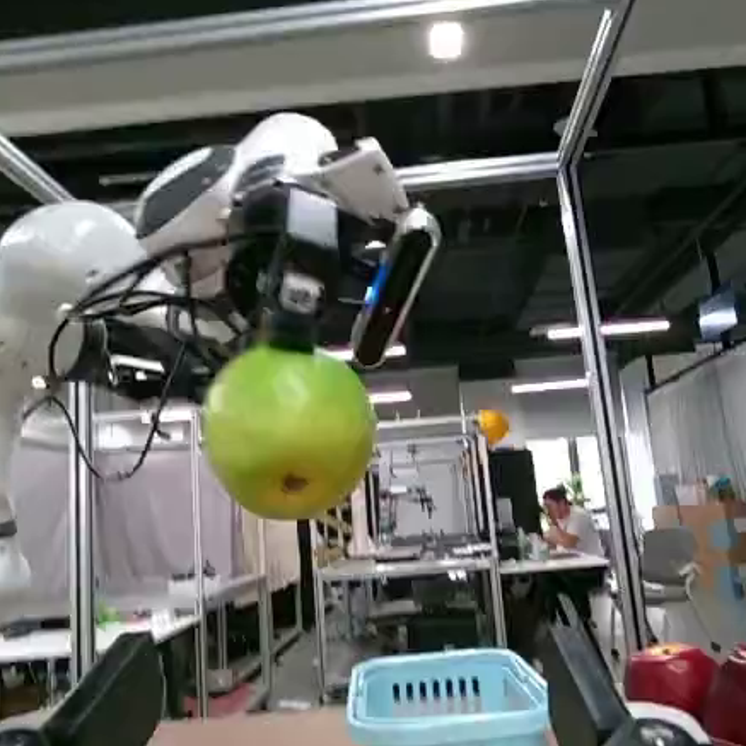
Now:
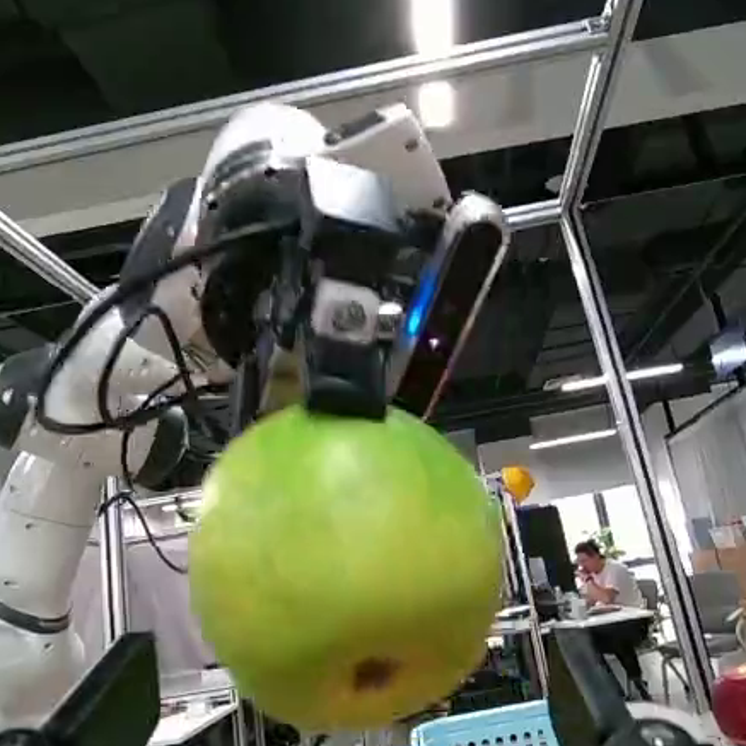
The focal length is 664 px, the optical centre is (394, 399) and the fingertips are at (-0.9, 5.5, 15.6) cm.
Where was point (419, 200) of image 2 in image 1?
[382, 207]
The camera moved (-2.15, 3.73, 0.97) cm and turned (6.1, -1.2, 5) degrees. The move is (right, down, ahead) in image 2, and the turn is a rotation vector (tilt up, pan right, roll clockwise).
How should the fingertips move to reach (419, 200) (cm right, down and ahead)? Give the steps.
Match in image 1: (382, 207)
Lens distortion: small
Corrected for the turn = (382, 207) rotated by (-6.1, 1.2, -5) degrees = (383, 283)
Disparity in y = 283 − 200 = 83 px
Pixels from centre = 283 − 399 = -116 px
Depth = (focal length × move down − pixels from centre × move ahead) ÷ disparity = (664 × 3.73 − (-116) × 0.97) ÷ 83 = (2476.72 − (-112.52)) ÷ 83 = 2589.24 ÷ 83 = 31.2 cm
Right of the camera = (x − centre x) × depth ÷ focal length = (419 − 394) × 31.2 ÷ 664 = 1.2 cm
Down from the camera = (y − centre y) × depth ÷ focal length = (200 − 399) × 31.2 ÷ 664 = -9.4 cm
From the fingertips = (right, down, depth) − fingertips = (1.2, -9.4, 31.2) − (-0.9, 5.5, 15.6) = (2.1, -14.9, 15.6) cm
Between the fingers? no
